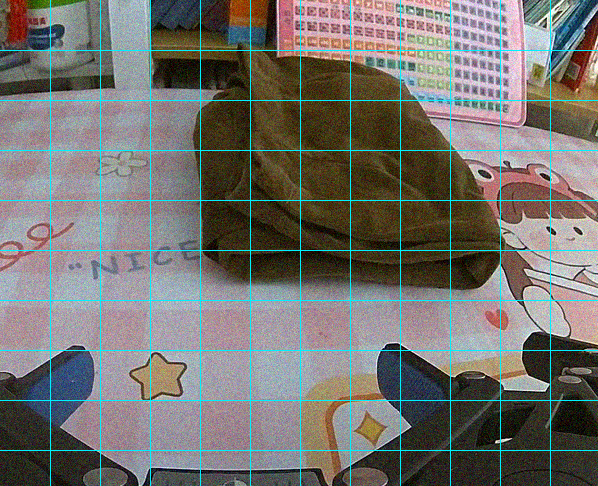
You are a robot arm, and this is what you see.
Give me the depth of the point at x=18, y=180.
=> about 27.4 centimeters
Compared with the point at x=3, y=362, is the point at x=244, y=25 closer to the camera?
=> no
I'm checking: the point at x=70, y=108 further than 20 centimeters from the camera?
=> yes
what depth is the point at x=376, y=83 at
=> about 32.2 centimeters
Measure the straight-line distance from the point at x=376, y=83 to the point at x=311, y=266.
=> about 17.2 centimeters
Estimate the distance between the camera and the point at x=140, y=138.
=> about 33.6 centimeters
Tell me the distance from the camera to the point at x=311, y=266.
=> about 23.0 centimeters
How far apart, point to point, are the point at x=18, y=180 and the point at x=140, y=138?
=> about 10.5 centimeters
